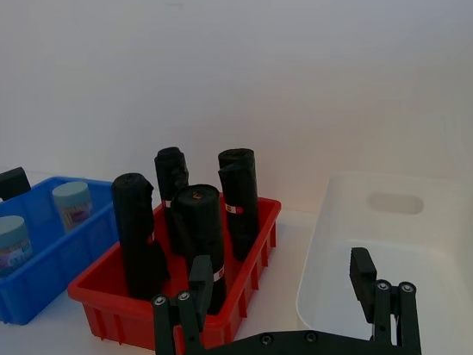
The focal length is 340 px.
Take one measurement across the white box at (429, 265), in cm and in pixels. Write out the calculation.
Real size: about 21.1 cm
Endpoints: (422, 344), (437, 180)
Size in pixels = sqrt((437 - 422)^2 + (344 - 180)^2) = 165 px
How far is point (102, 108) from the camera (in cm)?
65.9
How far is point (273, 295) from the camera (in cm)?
43.5
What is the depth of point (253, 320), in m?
0.401
